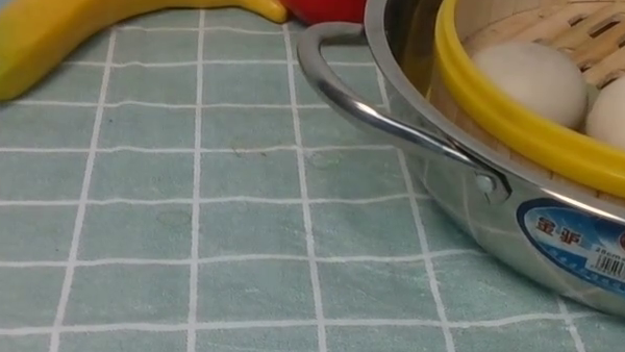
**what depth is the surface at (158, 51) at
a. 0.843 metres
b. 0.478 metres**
b.

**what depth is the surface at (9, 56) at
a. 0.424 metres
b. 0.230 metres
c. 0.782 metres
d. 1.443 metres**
a.

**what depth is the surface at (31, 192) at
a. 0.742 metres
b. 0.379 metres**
b.

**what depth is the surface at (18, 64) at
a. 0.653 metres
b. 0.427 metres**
b.

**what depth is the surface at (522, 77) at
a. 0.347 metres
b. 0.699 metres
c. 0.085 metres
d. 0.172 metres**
a.

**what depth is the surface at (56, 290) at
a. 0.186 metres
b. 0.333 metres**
b.

